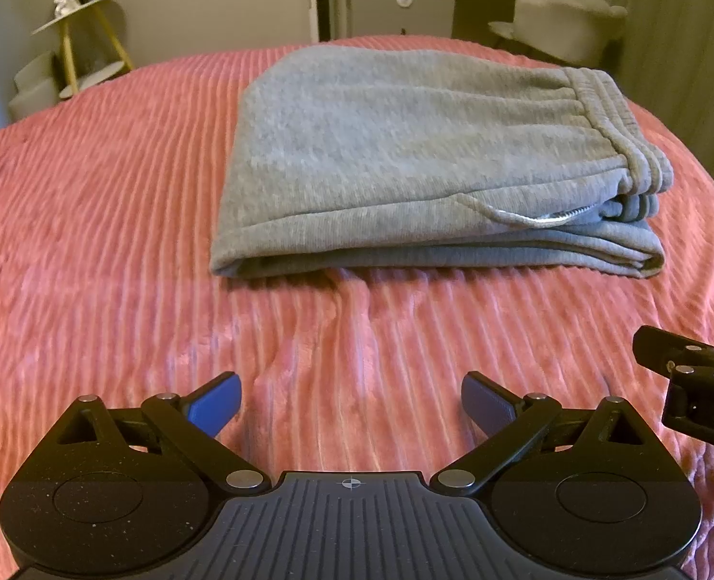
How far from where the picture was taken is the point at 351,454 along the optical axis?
0.15m

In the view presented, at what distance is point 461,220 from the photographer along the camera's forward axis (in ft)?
0.62

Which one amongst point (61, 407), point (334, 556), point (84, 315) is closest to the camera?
point (334, 556)

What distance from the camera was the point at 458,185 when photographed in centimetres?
19.4

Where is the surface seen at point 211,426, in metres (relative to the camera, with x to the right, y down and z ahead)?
(-0.049, 0.046, 0.106)

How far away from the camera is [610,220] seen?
0.768 ft

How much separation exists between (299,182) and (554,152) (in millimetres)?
180

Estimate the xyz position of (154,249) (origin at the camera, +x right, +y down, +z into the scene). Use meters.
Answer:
(-0.148, -0.030, 0.229)

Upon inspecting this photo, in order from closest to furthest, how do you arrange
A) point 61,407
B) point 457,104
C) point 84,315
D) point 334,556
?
point 334,556 < point 61,407 < point 84,315 < point 457,104

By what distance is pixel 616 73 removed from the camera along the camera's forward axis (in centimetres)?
102.1

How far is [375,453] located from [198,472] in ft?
0.35

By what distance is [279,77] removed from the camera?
261 millimetres

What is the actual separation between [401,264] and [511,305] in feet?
0.25

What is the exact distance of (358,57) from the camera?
289 millimetres

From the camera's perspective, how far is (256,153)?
0.22 metres

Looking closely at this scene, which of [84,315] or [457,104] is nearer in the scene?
[84,315]

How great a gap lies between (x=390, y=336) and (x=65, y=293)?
9.66 inches

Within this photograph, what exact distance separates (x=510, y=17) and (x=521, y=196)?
1447 millimetres

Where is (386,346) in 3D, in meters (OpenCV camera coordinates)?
(0.016, 0.031, 0.191)

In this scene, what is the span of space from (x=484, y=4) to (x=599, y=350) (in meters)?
1.48

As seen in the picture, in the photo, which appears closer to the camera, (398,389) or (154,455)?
(154,455)

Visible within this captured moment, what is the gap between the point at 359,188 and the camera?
0.20 meters

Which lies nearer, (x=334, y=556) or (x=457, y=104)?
(x=334, y=556)
